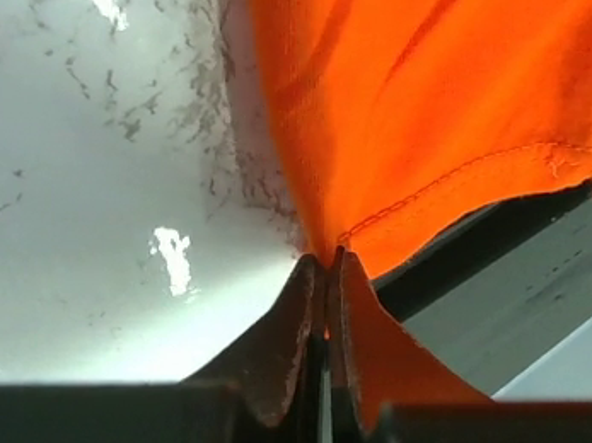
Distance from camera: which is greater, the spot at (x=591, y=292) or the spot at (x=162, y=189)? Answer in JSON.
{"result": "spot at (x=591, y=292)"}
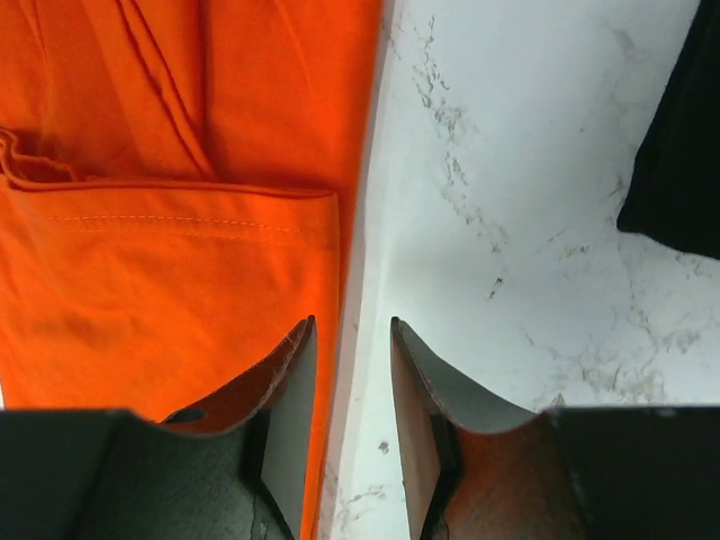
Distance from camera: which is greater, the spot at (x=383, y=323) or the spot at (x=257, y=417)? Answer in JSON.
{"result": "spot at (x=383, y=323)"}
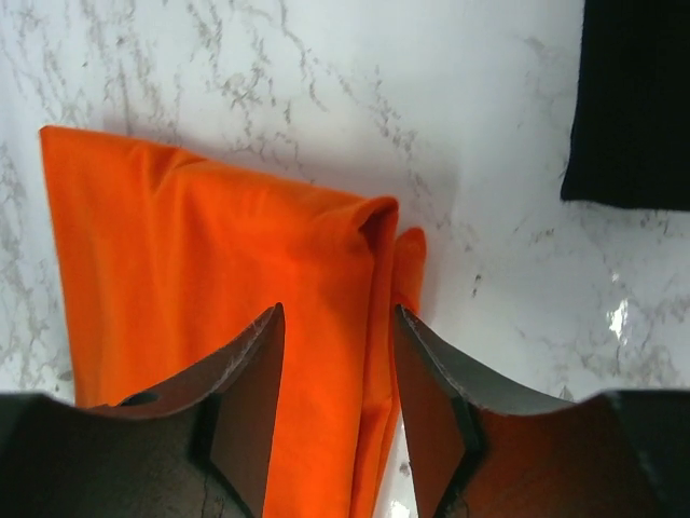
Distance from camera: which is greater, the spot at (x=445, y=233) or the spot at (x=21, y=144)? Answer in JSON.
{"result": "spot at (x=21, y=144)"}
